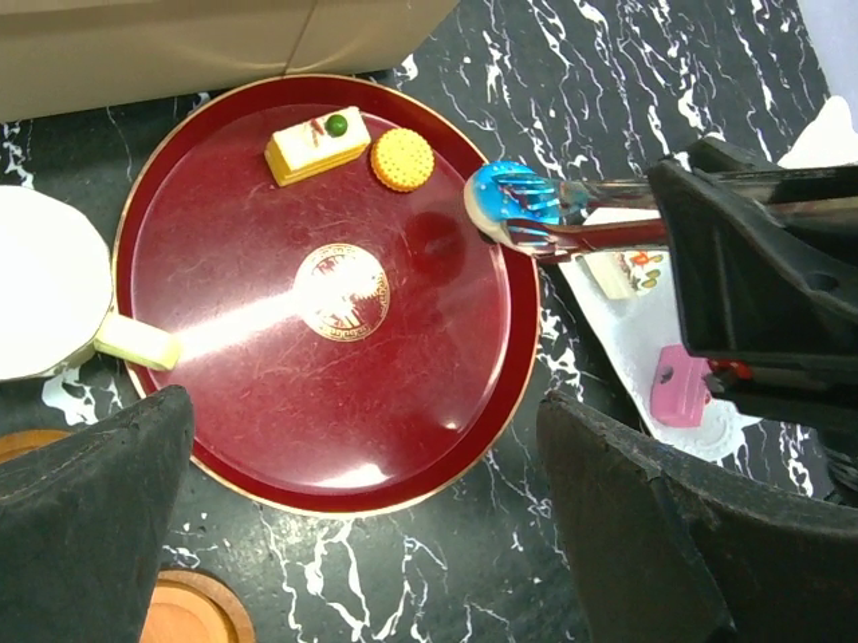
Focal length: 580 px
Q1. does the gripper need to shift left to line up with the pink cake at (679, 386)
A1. no

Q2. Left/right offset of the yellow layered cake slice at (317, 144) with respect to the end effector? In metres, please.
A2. 0.034 m to the left, more or less.

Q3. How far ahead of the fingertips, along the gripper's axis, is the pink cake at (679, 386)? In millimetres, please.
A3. Approximately 191 mm.

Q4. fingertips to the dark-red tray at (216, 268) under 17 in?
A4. yes

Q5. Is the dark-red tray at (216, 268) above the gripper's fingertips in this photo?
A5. Yes.

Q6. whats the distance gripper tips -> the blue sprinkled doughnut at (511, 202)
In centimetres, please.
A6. The gap is 23.2 cm.

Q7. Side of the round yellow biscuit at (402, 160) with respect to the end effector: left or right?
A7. I'm going with right.

